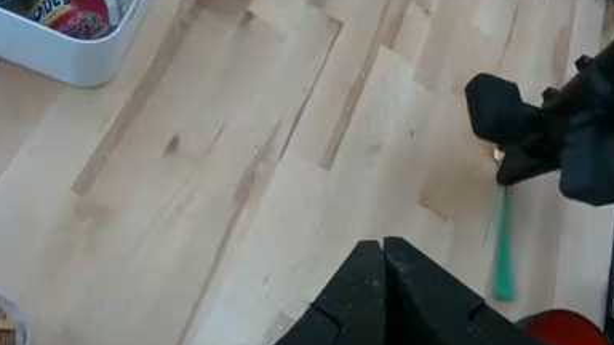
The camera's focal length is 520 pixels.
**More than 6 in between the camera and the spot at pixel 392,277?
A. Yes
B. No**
B

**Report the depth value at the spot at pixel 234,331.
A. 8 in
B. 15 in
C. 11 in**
B

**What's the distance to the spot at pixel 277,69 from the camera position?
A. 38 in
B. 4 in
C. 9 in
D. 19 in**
D

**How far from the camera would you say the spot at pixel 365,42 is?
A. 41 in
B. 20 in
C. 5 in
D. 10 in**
B

